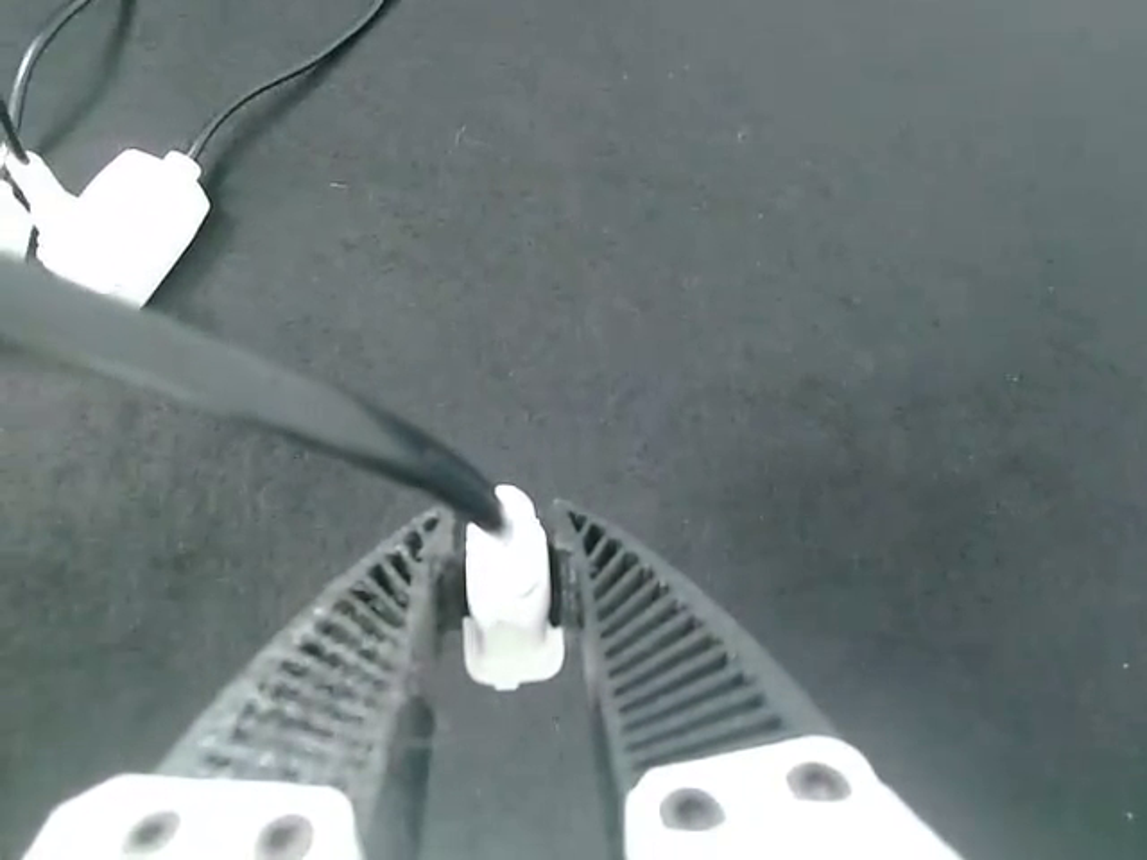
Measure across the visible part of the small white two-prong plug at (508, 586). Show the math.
Real size ≈ 1.2 cm
Edges: (466, 590), (551, 583)
Size in the image = √((551 − 466)² + (590 − 583)²) = 85 px
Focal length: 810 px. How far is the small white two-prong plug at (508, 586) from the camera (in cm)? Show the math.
Depth = focal length × real size ÷ size in the image = 810 × 1.2 ÷ 85 = 11.4 cm
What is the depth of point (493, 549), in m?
0.115
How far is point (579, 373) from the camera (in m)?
0.255
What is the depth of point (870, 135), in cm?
29.1
